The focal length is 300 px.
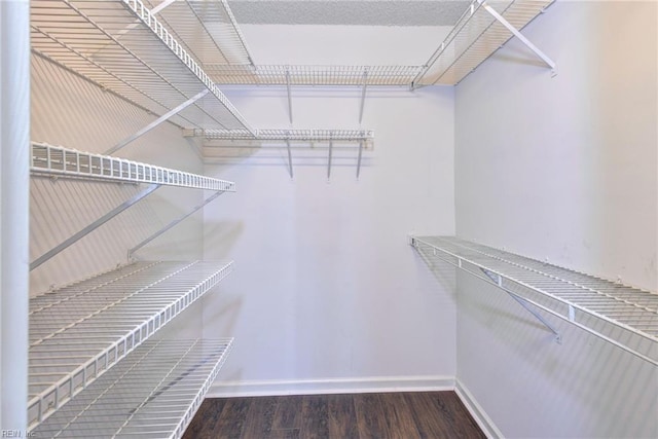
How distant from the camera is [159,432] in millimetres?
816

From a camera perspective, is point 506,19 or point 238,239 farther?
point 238,239

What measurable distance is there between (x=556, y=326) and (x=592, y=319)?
186 millimetres

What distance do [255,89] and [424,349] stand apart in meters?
1.93

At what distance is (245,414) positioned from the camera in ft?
5.45

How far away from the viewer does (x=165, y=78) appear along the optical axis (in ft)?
3.30

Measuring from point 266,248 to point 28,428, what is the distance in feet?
4.93

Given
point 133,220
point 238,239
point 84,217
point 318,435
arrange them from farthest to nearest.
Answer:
point 238,239, point 318,435, point 133,220, point 84,217

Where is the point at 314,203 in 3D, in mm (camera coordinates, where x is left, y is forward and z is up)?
(93, 1852, 103)

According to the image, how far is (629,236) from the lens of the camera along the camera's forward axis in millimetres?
831

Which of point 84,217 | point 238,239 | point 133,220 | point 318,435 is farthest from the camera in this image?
point 238,239

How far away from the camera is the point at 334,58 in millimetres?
1809

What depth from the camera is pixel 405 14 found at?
169 cm

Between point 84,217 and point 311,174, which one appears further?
point 311,174

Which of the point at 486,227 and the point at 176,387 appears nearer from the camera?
the point at 176,387

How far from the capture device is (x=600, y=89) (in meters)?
0.91

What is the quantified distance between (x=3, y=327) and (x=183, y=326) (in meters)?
1.42

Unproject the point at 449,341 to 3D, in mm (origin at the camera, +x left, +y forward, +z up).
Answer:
(-767, 1885, -777)

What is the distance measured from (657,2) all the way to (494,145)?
737 mm

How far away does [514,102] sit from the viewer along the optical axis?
51.5 inches

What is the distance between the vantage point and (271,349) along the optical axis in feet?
6.07

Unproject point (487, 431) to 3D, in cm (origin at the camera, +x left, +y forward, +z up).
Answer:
(-80, 150, -107)

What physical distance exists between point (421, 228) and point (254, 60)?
1457mm
